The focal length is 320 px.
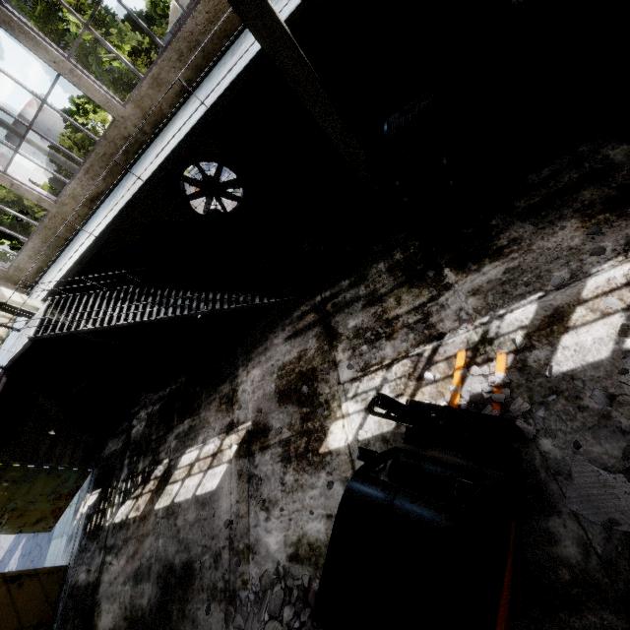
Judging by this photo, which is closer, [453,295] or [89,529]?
[453,295]

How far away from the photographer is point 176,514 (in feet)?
26.2

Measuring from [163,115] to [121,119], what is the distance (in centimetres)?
111

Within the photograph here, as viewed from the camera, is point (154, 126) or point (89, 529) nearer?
point (154, 126)

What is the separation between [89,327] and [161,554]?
594 centimetres

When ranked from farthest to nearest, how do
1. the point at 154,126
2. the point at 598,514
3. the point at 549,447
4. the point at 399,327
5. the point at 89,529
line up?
the point at 89,529, the point at 154,126, the point at 399,327, the point at 549,447, the point at 598,514

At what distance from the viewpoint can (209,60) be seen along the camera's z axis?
301 inches

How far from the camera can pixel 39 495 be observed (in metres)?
11.0

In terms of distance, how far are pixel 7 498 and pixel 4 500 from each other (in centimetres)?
9

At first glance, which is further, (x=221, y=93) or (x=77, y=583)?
(x=77, y=583)

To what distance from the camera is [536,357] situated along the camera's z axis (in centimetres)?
461

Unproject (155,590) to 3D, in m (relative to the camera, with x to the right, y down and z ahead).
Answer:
(-3.74, 6.43, 7.37)

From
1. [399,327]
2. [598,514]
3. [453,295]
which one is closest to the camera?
[598,514]

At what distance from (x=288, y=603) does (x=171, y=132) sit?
10052 millimetres

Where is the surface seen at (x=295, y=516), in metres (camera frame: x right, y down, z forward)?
(-0.36, 3.79, 5.93)

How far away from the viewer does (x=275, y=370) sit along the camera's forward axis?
7.93 m

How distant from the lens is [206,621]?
6184mm

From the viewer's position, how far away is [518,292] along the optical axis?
514 cm

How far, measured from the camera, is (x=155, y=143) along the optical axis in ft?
28.4

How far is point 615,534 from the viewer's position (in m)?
3.47

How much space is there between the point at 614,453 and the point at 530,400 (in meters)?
0.98

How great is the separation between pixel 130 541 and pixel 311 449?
259 inches

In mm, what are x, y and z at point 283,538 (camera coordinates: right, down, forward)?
(-599, 4196, 5902)
